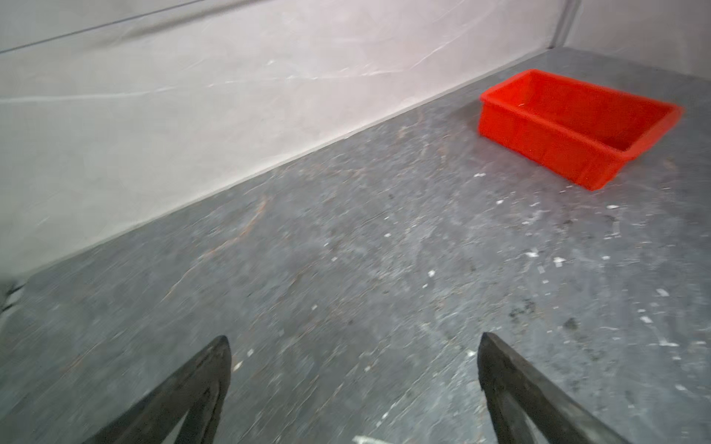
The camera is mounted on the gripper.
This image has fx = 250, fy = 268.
Input: how about the surface at <140, 310>, is it farther than 21 centimeters from the camera
Write 1 for yes and 0 for no.
Output: 1
Input: Which one is deeper in the image, the surface at <516, 17> or the surface at <203, 211>?
Output: the surface at <516, 17>
Input: Check whether the distance from the camera to the surface at <498, 130> exceeds 50 centimeters. Write 1 for yes and 0 for no.
Output: 0
Input: So is the surface at <554, 168> further from the camera than 47 centimeters, would you say? Write 1 for yes and 0 for no.
Output: 0
Input: What is the distance between the surface at <153, 123> and the surface at <140, 310>, measured point to point?
Output: 23.6 centimeters
